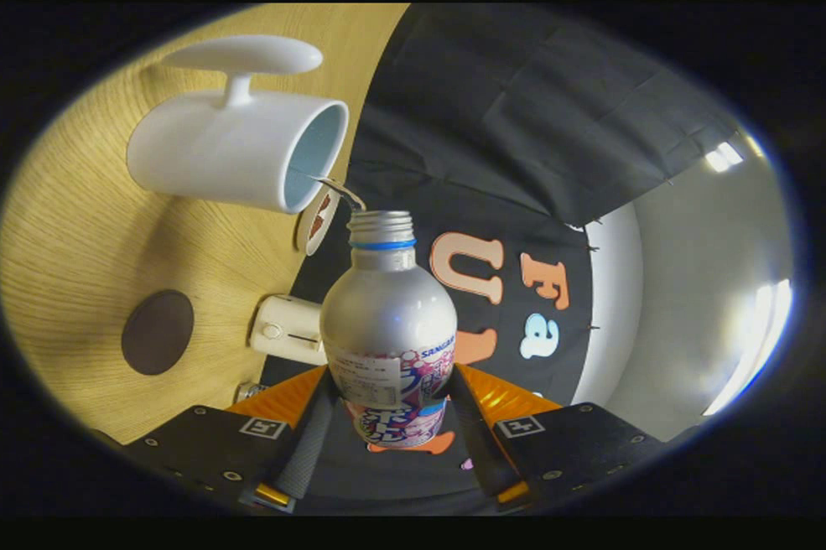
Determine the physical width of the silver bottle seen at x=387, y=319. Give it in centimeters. 5.7
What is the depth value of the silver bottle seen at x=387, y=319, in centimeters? 10.0
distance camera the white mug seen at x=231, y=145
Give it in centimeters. 7.3
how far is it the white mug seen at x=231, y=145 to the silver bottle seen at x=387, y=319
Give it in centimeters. 9.2
